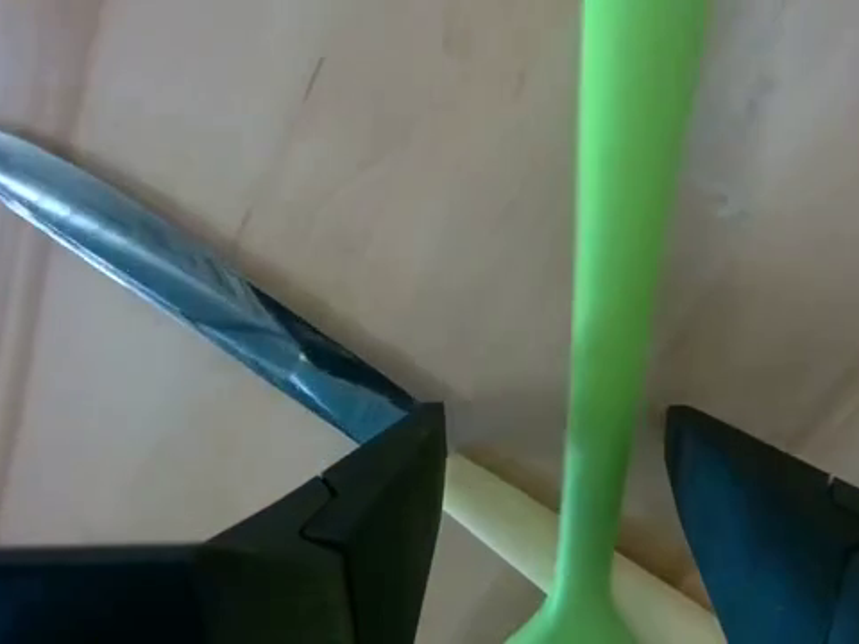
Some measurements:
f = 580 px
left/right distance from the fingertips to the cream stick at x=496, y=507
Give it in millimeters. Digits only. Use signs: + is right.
-12

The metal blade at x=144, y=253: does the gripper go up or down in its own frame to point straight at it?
up

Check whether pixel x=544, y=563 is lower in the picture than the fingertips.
yes

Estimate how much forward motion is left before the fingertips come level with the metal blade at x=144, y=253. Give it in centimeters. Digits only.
0.6

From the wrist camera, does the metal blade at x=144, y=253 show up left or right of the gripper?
left

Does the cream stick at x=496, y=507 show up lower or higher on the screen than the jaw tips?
lower

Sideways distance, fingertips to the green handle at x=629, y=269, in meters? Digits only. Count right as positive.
0.011

